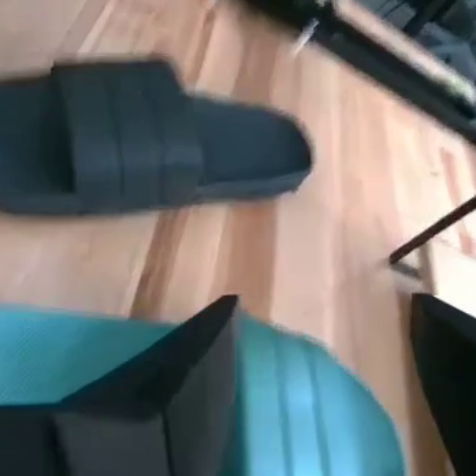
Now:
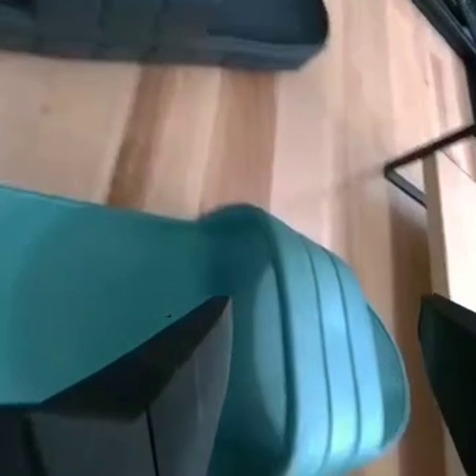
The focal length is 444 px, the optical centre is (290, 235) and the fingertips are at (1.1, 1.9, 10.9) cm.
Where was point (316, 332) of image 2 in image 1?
[276, 405]
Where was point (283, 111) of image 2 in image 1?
[284, 225]
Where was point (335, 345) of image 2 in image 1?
[300, 416]
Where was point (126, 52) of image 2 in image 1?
[145, 206]
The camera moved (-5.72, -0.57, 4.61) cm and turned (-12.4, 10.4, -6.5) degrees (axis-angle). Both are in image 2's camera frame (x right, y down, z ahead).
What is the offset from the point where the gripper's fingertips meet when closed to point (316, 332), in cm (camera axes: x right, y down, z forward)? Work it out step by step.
Match in image 1: (276, 405)
Lens distortion: small
Corrected for the turn = (276, 405) rotated by (12.4, -10.4, 6.5) degrees = (183, 298)
Disparity in x = 183 - 316 = -133 px
Pixels from centre = 183 - 290 = -107 px
Depth = (focal length × move right - pixels from centre × move ahead) / disparity = (444 × (-5.72) - (-107) × 4.61) / (-133) = (-2539.68 - (-493.27)) / (-133) = -2046.41 / (-133) = 15.4 cm
Right of the camera = (x - centre x) × depth / focal length = (316 - 290) × 15.4 / 444 = 0.9 cm
Down from the camera = (y - centre y) × depth / focal length = (332 - 235) × 15.4 / 444 = 3.4 cm
From the fingertips = (right, down, depth) - fingertips = (0.9, 3.4, 15.4) - (1.1, 1.9, 10.9) = (-0.2, 1.5, 4.5) cm
Would closing now pinch that exact spot? no
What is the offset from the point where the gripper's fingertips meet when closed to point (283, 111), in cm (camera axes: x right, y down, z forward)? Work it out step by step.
Match in image 1: (284, 225)
Lens distortion: small
Corrected for the turn = (284, 225) rotated by (12.4, -10.4, 6.5) degrees = (208, 120)
Disparity in x = 208 - 283 = -75 px
Pixels from centre = 208 - 290 = -82 px
Depth = (focal length × move right - pixels from centre × move ahead) / disparity = (444 × (-5.72) - (-82) × 4.61) / (-75) = (-2539.68 - (-378.02)) / (-75) = -2161.66 / (-75) = 28.8 cm
Right of the camera = (x - centre x) × depth / focal length = (283 - 290) × 28.8 / 444 = -0.5 cm
Down from the camera = (y - centre y) × depth / focal length = (111 - 235) × 28.8 / 444 = -8.0 cm
From the fingertips = (right, down, depth) - fingertips = (-0.5, -8.0, 28.8) - (1.1, 1.9, 10.9) = (-1.6, -9.9, 17.9) cm
Would closing now pinch that exact spot? no
